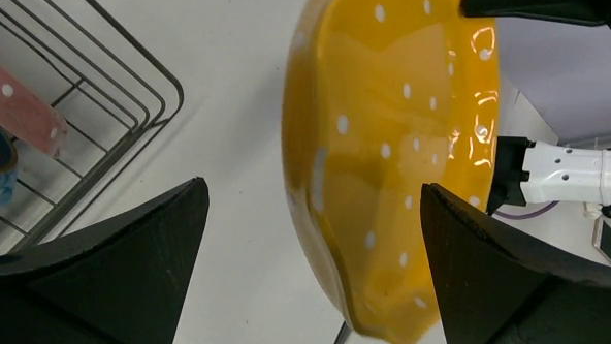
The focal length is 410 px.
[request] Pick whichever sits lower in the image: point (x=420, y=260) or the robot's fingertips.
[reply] point (x=420, y=260)
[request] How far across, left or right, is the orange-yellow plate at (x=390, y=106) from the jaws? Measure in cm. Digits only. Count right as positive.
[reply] +3.4
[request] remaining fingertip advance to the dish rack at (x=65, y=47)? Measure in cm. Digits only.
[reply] 23.1
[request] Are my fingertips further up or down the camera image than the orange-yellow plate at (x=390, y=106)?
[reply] down
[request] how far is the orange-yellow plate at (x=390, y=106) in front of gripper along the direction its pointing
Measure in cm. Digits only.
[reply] 4.9
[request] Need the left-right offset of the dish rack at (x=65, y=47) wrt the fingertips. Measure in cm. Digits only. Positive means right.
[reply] -25.2
